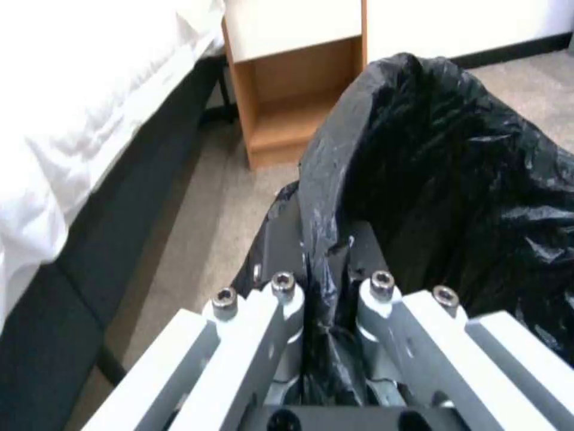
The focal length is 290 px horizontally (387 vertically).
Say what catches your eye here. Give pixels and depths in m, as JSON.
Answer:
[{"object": "crinkled bag", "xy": [454, 180], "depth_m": 0.190}]

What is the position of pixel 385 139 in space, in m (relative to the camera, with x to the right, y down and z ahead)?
(0.055, -0.030, 0.158)

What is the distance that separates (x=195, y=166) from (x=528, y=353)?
3.659 feet

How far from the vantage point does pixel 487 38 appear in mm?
1122

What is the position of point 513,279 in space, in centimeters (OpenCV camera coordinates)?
(15.8, 3.4, 19.9)

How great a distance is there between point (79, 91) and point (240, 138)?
0.855 m

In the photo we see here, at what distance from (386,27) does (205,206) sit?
861mm

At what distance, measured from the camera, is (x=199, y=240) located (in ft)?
2.697

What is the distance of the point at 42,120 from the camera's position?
27.3 centimetres

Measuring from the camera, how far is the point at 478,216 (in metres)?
0.198

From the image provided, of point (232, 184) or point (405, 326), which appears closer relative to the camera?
point (405, 326)

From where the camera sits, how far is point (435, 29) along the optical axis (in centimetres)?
111.9

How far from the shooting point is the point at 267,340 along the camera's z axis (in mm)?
78

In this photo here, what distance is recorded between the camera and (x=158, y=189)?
23.64 inches

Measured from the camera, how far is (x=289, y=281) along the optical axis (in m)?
0.094

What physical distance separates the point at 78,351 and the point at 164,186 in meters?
0.311

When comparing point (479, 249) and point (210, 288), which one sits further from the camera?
point (210, 288)
